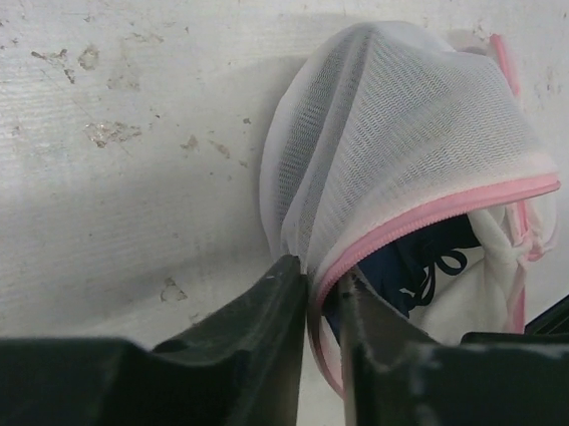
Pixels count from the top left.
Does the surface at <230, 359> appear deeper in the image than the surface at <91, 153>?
No.
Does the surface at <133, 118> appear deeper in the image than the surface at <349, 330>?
Yes.
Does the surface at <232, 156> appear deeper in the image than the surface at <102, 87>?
Yes.
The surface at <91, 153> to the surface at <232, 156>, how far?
2.6 in.
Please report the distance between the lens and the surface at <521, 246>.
8.9 in.
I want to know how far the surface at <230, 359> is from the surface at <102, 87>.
6.7 in.
